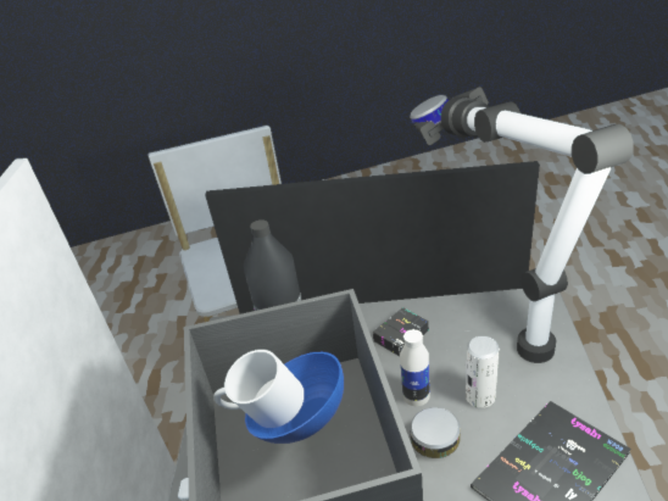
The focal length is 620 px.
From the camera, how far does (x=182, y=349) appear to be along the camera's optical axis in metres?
2.609

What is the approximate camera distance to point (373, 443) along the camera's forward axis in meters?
1.033

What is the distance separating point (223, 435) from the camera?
3.571 ft

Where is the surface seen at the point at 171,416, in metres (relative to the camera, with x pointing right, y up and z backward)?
(-0.602, -0.618, -2.321)

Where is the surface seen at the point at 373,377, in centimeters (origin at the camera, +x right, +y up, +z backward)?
(6.6, -21.1, -101.3)

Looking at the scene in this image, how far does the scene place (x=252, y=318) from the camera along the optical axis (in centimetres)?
109.1

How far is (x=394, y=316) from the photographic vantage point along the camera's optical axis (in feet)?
4.089

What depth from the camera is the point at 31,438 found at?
1056mm

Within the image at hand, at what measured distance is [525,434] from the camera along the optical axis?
995 mm

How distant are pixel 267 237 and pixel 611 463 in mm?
669

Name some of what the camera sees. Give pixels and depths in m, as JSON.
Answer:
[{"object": "bottle", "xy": [415, 369], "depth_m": 1.032}, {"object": "can", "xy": [429, 110], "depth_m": 1.250}, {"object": "mug", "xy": [255, 382], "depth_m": 1.007}]

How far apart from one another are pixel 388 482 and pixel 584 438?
39.2 cm

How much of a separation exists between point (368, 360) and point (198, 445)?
0.990ft

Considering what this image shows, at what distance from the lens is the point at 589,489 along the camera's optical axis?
89.9 cm
